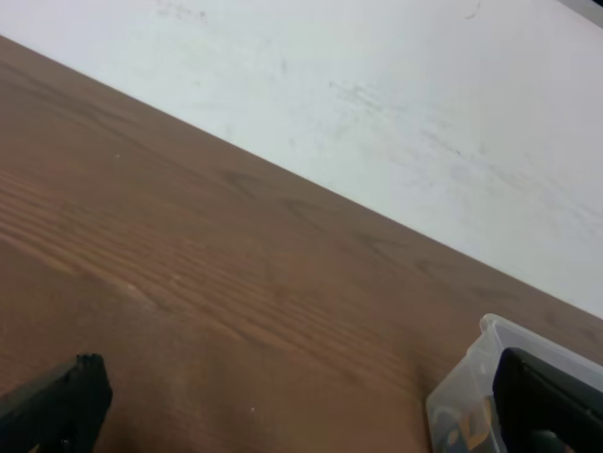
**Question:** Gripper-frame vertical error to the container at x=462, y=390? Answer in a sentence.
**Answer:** In the tool frame, the vertical correction needed to align with the container at x=462, y=390 is 176mm down.

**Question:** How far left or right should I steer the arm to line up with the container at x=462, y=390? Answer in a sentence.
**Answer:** Relative to the jaws, the side-to-side position of the container at x=462, y=390 is 131mm to the right.

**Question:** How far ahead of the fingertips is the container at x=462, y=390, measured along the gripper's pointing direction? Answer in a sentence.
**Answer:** Counting only the direction the gripper points, the container at x=462, y=390 is ahead of the jaw tips by 154mm.

